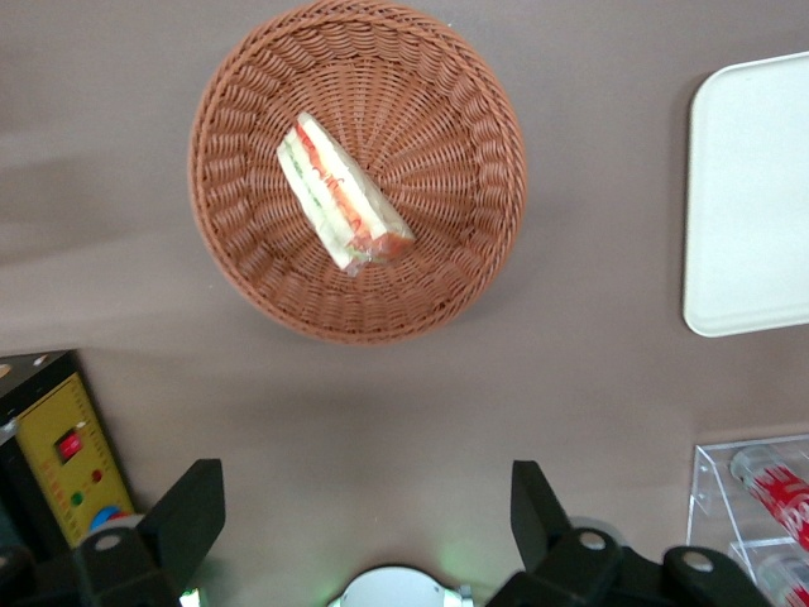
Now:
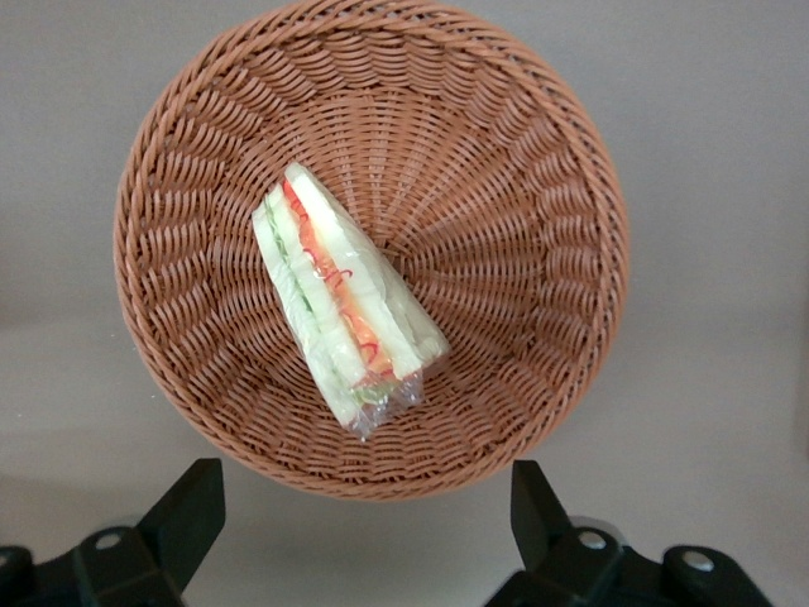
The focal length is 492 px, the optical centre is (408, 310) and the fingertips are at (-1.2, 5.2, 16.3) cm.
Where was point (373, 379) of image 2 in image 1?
[359, 242]
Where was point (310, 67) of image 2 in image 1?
[310, 46]
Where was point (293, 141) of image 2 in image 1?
[301, 97]
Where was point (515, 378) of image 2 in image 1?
[461, 258]
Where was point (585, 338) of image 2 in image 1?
[502, 224]
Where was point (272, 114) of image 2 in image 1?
[286, 79]
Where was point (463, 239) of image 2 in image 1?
[420, 161]
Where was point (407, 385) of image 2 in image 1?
[379, 243]
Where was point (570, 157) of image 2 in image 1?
[484, 100]
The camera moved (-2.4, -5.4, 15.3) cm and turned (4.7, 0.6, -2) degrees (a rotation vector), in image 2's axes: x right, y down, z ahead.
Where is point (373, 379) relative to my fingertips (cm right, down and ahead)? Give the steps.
Match in image 1: (359, 242)
Lens distortion: small
Without the rotation = (359, 242) rotated by (-4.7, -0.6, 2) degrees = (356, 281)
Shift in y = 281 - 379 = -98 px
Pixels from centre = 281 - 310 = -29 px
Depth = (focal length · move down - pixels from centre · move ahead) / shift = (492 · (-5.4) - (-29) · 15.3) / (-98) = (-2656.8 - (-443.7)) / (-98) = -2213.1 / (-98) = 22.6 cm
Right of the camera = (x - centre x) · depth / focal length = (373 - 408) · 22.6 / 492 = -1.6 cm
Down from the camera = (y - centre y) · depth / focal length = (379 - 310) · 22.6 / 492 = 3.2 cm
From the fingertips = (right, down, depth) - fingertips = (-1.6, 3.2, 22.6) - (-1.2, 5.2, 16.3) = (-0.4, -2.0, 6.3) cm
Is that point where the fingertips would close? no
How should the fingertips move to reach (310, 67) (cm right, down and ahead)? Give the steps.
Match in image 1: (310, 46)
Lens distortion: small
Without the rotation = (310, 46) rotated by (-4.7, -0.6, 2) degrees = (317, 92)
Shift in y = 92 - 67 = 25 px
Pixels from centre = 92 - 310 = -218 px
Depth = (focal length · move down - pixels from centre · move ahead) / shift = (492 · (-5.4) - (-218) · 15.3) / 25 = (-2656.8 - (-3335.4)) / 25 = 678.6 / 25 = 27.1 cm
Right of the camera = (x - centre x) · depth / focal length = (310 - 408) · 27.1 / 492 = -5.4 cm
Down from the camera = (y - centre y) · depth / focal length = (67 - 310) · 27.1 / 492 = -13.4 cm
From the fingertips = (right, down, depth) - fingertips = (-5.4, -13.4, 27.1) - (-1.2, 5.2, 16.3) = (-4.2, -18.6, 10.8) cm
Is that point where the fingertips would close? no
